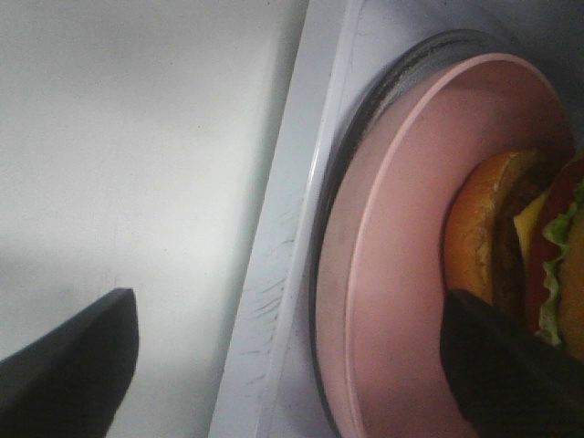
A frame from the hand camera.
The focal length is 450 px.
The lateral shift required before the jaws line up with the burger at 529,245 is 10 cm to the right.
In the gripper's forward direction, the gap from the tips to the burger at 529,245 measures 7 cm.
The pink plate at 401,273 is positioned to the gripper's right.
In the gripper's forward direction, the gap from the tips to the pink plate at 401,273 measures 9 cm.
